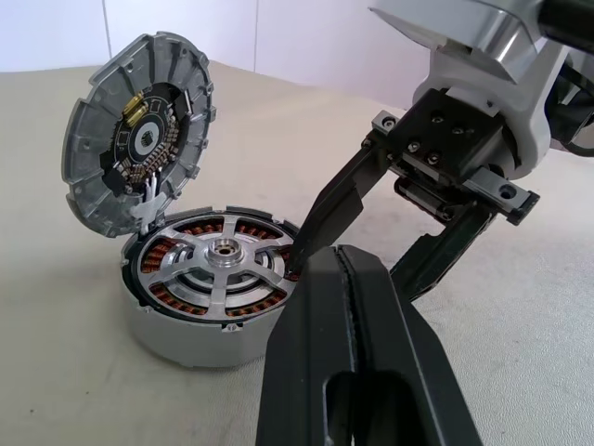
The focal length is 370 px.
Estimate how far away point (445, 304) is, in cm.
20.8
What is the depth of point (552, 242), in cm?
28.7
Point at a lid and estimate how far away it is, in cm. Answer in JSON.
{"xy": [135, 139], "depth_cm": 14.4}
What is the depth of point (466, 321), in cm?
19.8
